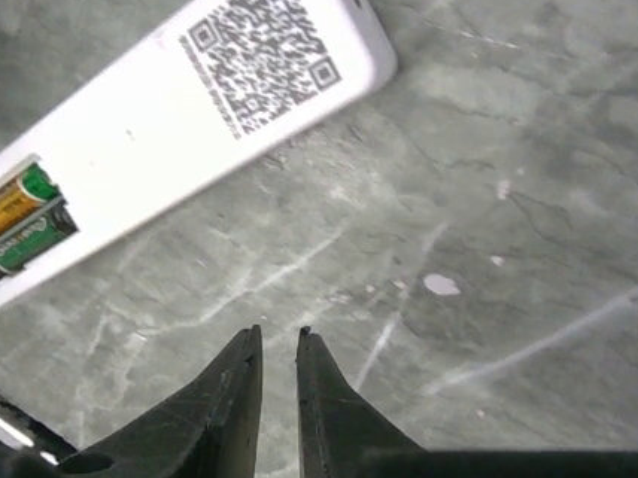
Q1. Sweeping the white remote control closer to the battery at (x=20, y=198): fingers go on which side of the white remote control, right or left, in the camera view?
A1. right

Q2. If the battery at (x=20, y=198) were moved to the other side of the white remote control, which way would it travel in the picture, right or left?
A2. right

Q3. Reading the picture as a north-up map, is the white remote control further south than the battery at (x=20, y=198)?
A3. no

